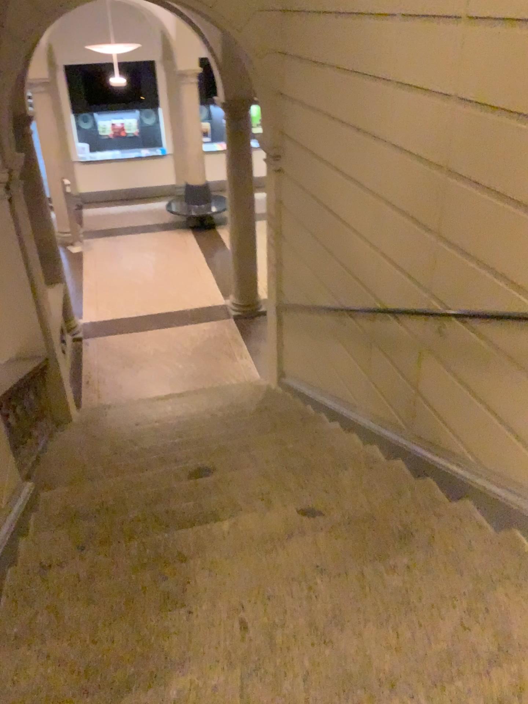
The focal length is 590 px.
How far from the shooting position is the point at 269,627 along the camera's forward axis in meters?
2.05

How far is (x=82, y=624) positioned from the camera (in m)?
2.24

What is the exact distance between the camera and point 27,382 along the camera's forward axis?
470cm

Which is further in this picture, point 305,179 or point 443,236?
point 305,179

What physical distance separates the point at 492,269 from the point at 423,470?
1.32m

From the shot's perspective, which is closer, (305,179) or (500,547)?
(500,547)

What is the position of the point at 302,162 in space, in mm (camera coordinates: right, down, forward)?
(308, -1413, 4566)

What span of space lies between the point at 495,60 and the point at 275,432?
3.03m

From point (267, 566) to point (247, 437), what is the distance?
6.67 ft

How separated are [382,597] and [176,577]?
0.87m

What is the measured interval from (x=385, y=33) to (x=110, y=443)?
3.46 metres

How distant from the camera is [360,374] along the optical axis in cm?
408

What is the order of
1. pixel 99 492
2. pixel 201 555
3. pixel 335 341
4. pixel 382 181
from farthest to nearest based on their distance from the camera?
pixel 335 341
pixel 99 492
pixel 382 181
pixel 201 555

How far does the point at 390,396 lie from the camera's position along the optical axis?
3654 mm

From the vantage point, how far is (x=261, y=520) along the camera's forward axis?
2.94m

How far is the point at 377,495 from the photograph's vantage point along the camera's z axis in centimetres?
307

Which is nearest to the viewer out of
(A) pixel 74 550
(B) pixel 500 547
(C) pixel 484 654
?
(C) pixel 484 654

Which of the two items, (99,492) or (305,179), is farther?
(305,179)

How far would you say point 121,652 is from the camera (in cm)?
203

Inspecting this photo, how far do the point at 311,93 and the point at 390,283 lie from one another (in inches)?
64.7

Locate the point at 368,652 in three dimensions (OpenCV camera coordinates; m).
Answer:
(0.34, 0.98, 1.87)

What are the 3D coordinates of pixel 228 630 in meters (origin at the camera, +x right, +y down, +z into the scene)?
(-0.12, 0.99, 2.05)

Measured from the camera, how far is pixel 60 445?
15.5 feet
